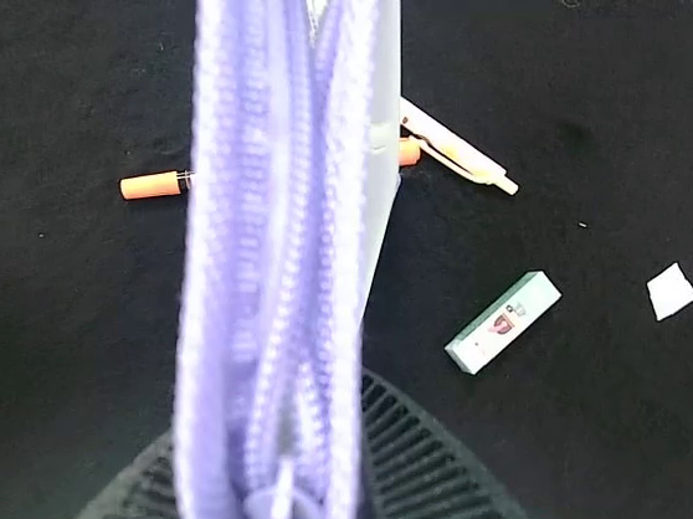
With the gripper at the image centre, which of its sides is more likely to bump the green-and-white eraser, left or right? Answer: right
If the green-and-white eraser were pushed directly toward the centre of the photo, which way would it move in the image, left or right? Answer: left
